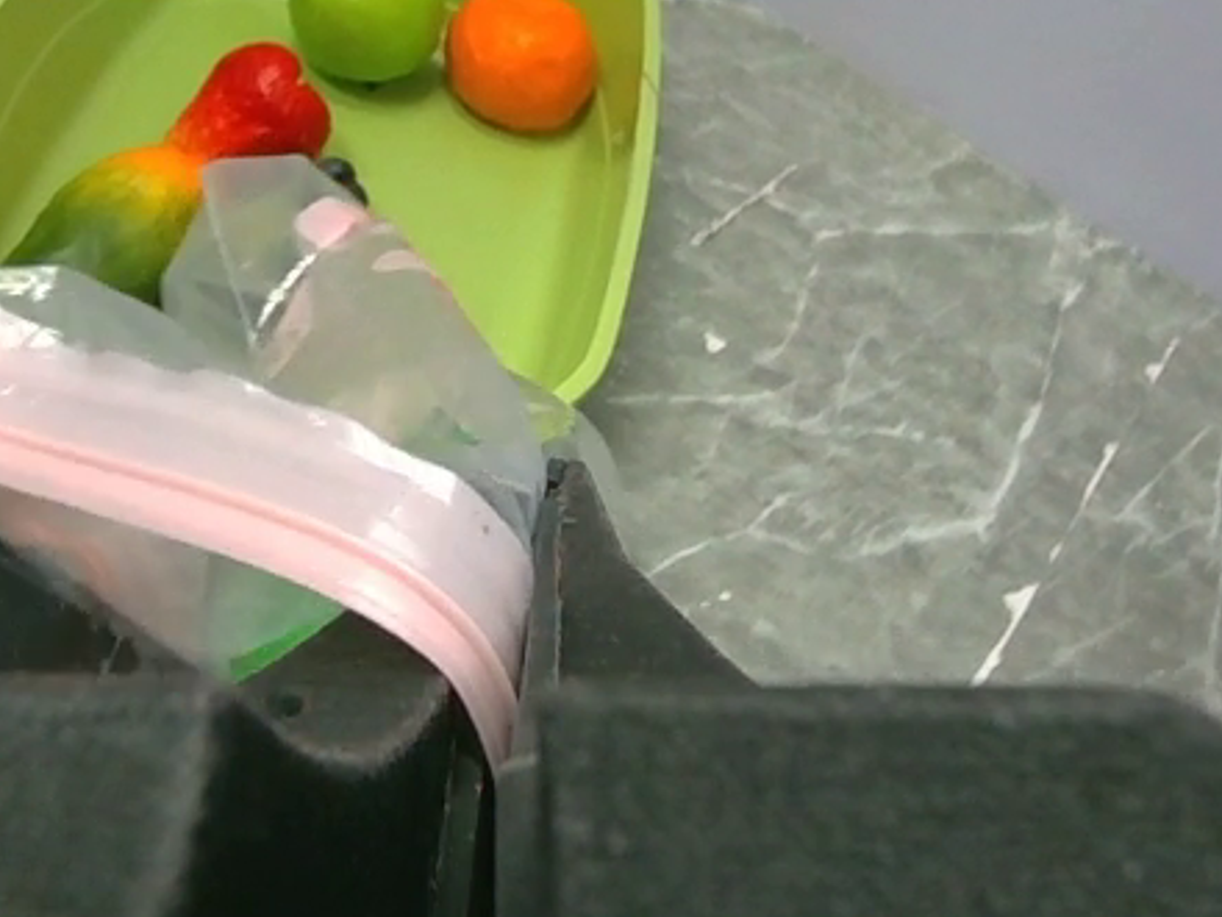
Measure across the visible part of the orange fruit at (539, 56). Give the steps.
Actual size: about 7.7 cm
Endpoints: (445, 56), (595, 56)
Size in the image = 595 - 445 = 150 px
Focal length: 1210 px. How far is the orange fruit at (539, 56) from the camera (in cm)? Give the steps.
Distance = focal length * actual size / size in the image = 1210 * 7.7 / 150 = 62.1 cm
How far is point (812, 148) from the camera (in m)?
0.701
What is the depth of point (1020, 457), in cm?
57.7
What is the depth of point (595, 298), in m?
0.487
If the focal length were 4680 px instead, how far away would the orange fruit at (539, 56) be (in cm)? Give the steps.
Distance = focal length * actual size / size in the image = 4680 * 7.7 / 150 = 240.2 cm
